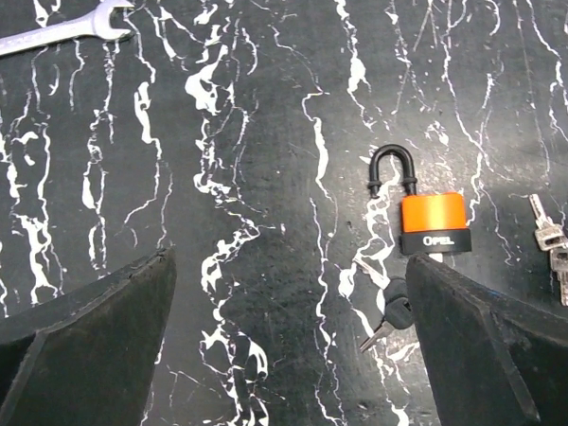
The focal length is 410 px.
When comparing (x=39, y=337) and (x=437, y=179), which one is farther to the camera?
(x=437, y=179)

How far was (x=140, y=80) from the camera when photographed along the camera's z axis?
346 millimetres

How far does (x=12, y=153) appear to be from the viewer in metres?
0.361

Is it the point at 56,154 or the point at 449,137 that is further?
the point at 56,154

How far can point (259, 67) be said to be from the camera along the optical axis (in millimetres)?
331

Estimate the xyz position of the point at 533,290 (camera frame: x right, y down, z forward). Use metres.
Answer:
(0.179, 0.055, 0.287)

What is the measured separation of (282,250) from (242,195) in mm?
54

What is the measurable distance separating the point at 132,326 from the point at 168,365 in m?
0.238

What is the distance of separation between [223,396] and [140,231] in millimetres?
146

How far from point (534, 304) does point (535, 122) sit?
5.22 inches

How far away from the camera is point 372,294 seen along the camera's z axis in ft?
0.998

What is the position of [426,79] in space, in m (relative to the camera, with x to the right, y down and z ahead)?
(0.109, -0.102, 0.309)

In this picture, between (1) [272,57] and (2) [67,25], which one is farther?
(2) [67,25]

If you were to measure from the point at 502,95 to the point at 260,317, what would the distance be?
0.248 m

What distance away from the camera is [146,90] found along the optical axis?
345 mm

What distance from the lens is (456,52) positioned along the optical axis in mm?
307

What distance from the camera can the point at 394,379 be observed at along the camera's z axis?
0.298m

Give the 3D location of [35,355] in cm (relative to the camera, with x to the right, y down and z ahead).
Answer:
(-4.2, 2.4, 7.1)

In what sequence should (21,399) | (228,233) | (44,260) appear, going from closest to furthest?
1. (21,399)
2. (228,233)
3. (44,260)

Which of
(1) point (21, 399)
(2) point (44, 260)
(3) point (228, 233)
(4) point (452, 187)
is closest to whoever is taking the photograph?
(1) point (21, 399)

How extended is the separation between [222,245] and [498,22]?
0.273 m

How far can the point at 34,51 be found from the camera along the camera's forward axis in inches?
14.36

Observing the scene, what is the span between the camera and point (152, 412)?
0.325m
